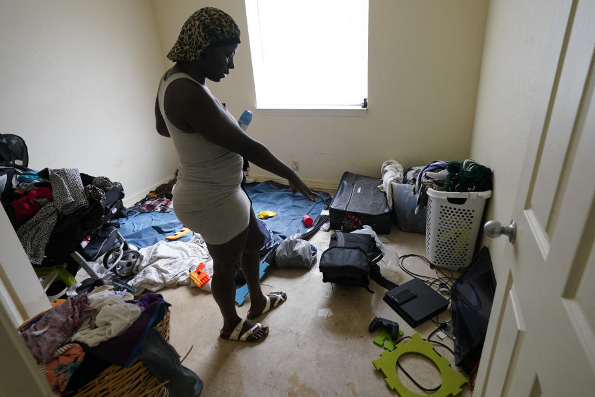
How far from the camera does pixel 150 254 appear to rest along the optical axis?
228 centimetres

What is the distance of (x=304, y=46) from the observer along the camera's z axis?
3.04 metres

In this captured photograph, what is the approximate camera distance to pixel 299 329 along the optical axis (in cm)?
171

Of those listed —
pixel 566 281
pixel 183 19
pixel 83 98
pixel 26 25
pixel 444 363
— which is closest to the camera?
pixel 566 281

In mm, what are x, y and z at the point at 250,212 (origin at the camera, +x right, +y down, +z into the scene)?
(-216, 64, 1488)

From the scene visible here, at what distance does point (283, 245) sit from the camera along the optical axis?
2.25m

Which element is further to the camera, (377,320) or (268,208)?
(268,208)

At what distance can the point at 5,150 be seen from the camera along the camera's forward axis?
1773 millimetres

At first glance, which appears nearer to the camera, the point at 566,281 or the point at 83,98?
the point at 566,281

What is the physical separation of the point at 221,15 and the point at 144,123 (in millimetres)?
2647

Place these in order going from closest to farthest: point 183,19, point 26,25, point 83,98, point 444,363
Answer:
point 444,363
point 26,25
point 83,98
point 183,19

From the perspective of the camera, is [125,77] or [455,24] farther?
[125,77]

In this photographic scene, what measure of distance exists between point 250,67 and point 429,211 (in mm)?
2184

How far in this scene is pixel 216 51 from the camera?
1140mm

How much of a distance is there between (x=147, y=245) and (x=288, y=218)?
45.5 inches

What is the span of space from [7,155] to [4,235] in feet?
3.00

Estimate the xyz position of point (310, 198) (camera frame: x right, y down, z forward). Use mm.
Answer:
(53, 1, 1309)

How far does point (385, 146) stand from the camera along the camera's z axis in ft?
9.90

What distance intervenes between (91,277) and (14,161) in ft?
2.61

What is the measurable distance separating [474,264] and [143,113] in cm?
327

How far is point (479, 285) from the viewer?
5.20ft

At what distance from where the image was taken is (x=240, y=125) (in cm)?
157

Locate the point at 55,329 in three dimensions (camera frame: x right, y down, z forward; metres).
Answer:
(-0.70, 0.38, 0.93)
